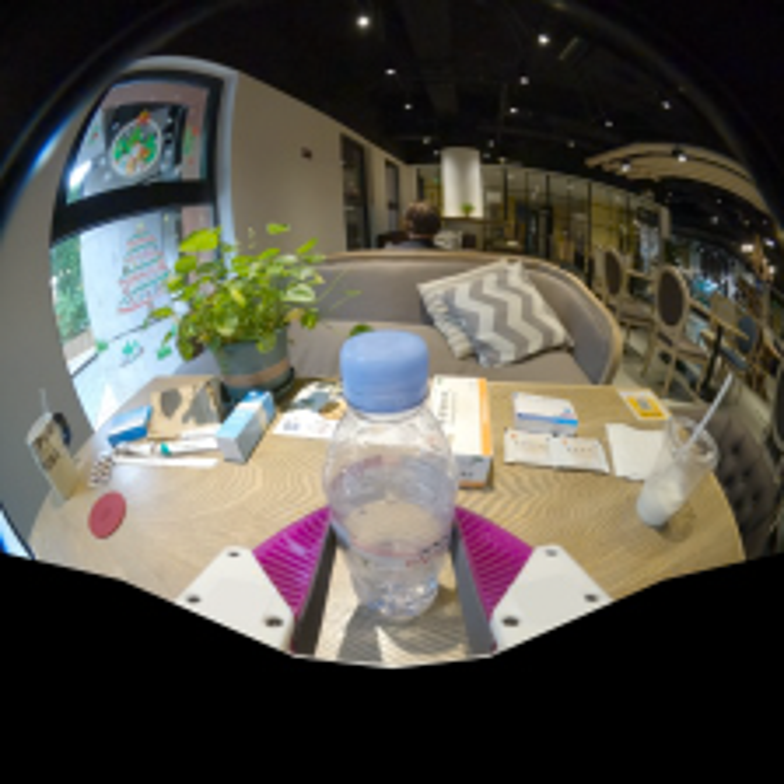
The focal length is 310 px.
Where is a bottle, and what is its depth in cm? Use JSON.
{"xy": [390, 484], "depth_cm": 10.7}
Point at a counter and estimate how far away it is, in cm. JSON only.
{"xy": [194, 509], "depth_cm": 28.2}
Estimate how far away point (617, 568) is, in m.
0.193
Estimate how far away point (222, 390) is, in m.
0.463
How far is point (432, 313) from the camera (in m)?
1.208
